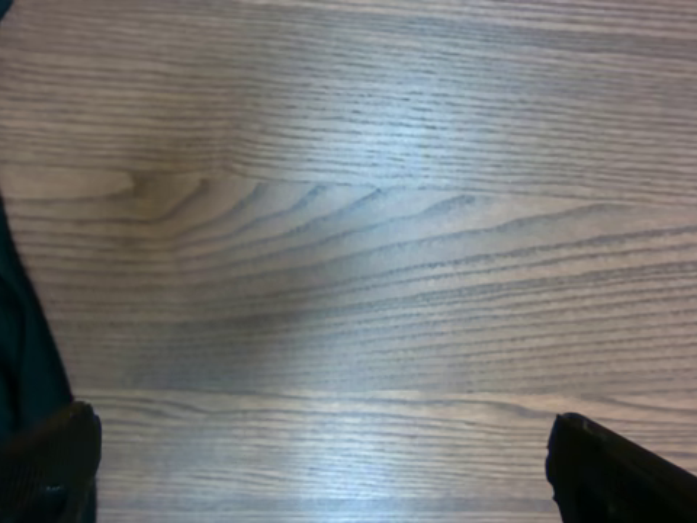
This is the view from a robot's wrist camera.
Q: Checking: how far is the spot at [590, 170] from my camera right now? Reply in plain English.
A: The picture puts the spot at [590, 170] at a depth of 27.6 cm.
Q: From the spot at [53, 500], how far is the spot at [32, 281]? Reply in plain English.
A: Measured in 3D, the distance from the spot at [53, 500] to the spot at [32, 281] is 20.9 cm.
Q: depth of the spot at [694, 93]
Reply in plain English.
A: The spot at [694, 93] has a depth from the camera of 27.6 cm.
